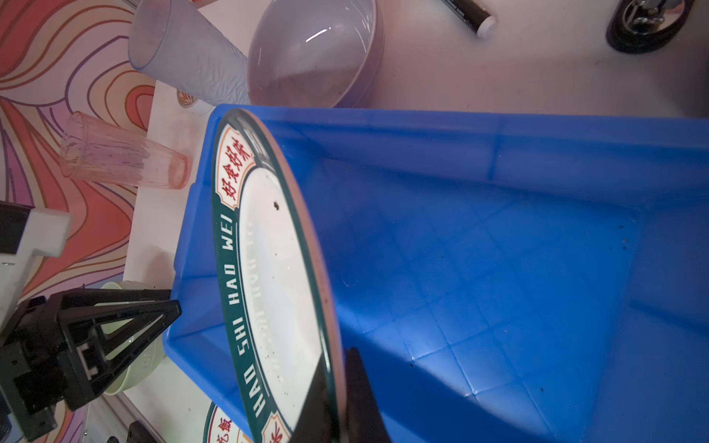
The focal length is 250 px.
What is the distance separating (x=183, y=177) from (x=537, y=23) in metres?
0.49

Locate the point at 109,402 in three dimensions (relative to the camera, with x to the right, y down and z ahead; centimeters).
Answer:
(-46.5, 34.4, 49.9)

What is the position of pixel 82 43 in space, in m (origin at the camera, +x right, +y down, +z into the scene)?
(-0.492, -0.317, 0.472)

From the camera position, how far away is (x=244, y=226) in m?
0.18

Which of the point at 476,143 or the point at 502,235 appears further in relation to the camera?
the point at 502,235

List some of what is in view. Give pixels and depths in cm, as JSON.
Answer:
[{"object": "lavender bowl", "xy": [307, 65], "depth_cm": 31.6}]

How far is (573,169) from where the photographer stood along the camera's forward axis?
0.463 ft

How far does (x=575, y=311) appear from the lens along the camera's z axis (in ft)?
0.57

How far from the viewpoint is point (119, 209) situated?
1.830 feet

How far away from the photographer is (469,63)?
22.7 cm

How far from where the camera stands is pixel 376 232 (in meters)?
0.25

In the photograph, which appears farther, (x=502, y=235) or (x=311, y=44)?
(x=311, y=44)

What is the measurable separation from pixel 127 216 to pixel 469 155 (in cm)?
70.4

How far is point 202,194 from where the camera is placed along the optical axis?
0.25 m

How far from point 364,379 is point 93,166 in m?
0.43

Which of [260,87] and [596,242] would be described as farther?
[260,87]

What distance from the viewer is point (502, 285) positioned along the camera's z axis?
7.75 inches

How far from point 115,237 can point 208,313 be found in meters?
0.46
